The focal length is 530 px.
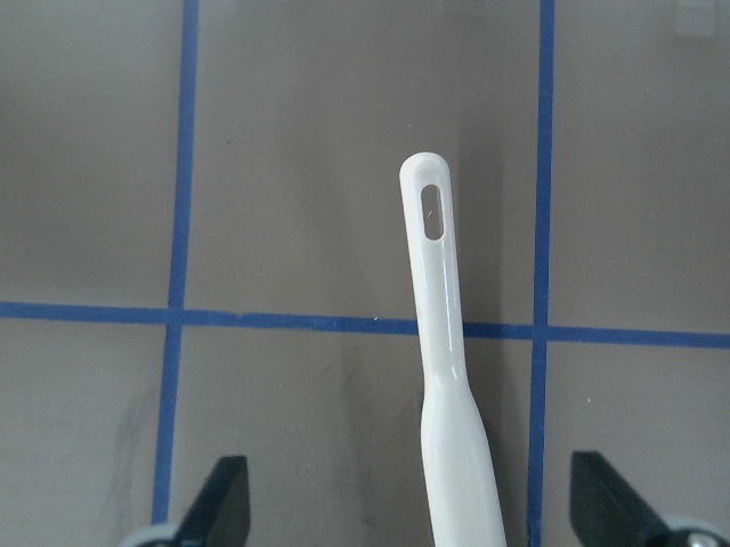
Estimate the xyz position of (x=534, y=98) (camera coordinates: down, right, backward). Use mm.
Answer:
(-106, 100, -316)

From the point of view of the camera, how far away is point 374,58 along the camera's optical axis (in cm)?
31.2

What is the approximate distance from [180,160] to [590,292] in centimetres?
25.1

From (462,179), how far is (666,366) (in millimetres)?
165

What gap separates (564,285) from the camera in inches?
12.33

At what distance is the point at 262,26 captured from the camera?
1.016ft

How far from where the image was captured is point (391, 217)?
1.013 ft

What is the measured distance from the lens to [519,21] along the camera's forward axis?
31.8 cm

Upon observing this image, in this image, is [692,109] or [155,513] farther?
[692,109]

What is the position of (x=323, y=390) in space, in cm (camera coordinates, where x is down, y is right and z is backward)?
(6.6, -2.5, -30.4)

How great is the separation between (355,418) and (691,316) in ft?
0.690

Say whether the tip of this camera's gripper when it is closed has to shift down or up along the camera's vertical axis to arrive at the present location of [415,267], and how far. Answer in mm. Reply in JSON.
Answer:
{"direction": "up", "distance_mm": 62}

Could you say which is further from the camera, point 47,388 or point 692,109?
point 692,109

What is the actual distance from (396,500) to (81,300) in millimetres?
213

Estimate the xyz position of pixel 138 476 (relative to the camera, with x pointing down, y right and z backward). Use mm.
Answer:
(114, -128, -297)

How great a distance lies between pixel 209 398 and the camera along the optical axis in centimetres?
30.1

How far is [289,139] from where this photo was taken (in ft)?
1.010

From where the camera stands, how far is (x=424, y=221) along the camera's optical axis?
0.308 meters

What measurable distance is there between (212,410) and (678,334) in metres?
0.278

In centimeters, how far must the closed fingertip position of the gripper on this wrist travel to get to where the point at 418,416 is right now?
14.8

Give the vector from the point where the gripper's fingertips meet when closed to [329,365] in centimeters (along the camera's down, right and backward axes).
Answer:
(-0.6, -3.4, -14.4)

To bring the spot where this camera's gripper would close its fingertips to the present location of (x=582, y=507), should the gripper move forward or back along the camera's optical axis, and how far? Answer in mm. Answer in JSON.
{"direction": "back", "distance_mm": 22}

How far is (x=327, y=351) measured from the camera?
305mm

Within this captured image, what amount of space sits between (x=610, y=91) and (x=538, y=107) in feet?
0.151
